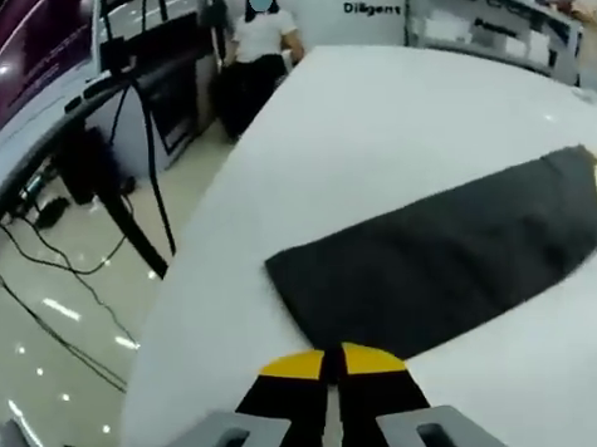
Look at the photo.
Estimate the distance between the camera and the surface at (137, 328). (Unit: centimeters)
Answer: 100.3 centimetres.
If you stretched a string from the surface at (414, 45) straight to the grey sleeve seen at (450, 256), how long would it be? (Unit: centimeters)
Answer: 232.5 centimetres.
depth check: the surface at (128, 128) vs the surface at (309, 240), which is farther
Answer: The surface at (128, 128).
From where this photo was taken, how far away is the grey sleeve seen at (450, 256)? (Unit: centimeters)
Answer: 14.8 centimetres.
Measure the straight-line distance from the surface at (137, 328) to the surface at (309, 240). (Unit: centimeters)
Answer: 121.2 centimetres.
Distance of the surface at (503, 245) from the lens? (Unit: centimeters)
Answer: 14.3 centimetres.
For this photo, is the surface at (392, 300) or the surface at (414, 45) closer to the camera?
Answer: The surface at (392, 300).
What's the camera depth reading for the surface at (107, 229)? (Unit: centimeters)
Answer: 148.9 centimetres.
